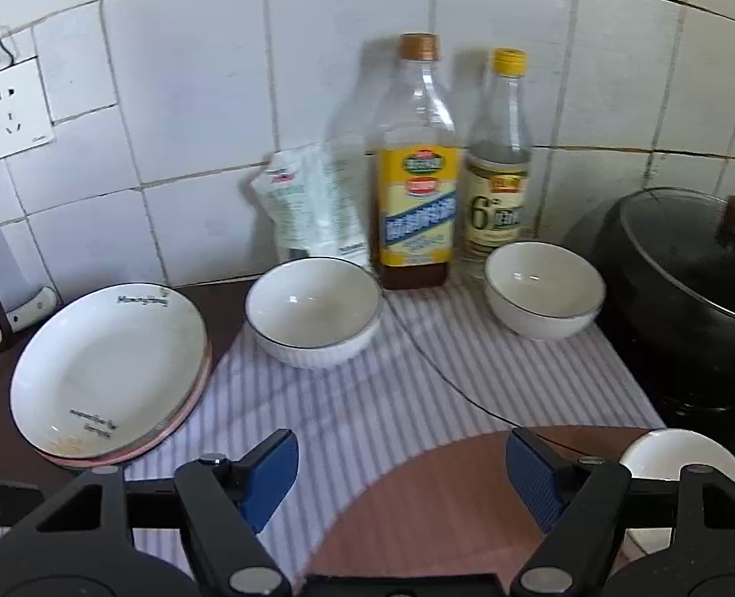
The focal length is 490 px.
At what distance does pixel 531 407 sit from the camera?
0.387m

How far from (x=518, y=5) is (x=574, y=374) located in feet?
1.146

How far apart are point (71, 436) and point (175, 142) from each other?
0.926 ft

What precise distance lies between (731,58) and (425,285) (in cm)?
48.1

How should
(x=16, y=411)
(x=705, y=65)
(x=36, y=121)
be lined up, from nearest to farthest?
(x=16, y=411) < (x=36, y=121) < (x=705, y=65)

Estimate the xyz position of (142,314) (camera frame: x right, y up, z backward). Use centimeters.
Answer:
(-21.7, -1.3, -43.8)

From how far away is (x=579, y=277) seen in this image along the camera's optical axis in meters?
0.444

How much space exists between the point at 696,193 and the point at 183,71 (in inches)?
22.25

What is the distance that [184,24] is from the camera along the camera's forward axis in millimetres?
357

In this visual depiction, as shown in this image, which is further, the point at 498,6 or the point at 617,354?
the point at 617,354

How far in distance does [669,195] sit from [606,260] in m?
0.123

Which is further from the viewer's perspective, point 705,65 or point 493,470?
point 705,65

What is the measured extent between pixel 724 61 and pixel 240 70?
547 mm

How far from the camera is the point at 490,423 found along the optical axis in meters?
0.378

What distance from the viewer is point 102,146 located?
1.358 feet

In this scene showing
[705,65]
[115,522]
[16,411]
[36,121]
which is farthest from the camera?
[705,65]

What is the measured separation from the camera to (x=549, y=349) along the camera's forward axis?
43.7cm

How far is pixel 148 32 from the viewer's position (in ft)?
1.160

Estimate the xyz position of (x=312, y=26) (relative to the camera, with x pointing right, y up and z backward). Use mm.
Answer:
(-51, 238, -381)

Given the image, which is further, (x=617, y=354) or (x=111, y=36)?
(x=617, y=354)

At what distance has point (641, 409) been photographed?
376mm

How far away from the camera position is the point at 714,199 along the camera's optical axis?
463mm

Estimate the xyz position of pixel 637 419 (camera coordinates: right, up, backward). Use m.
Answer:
(0.232, -0.103, -0.367)
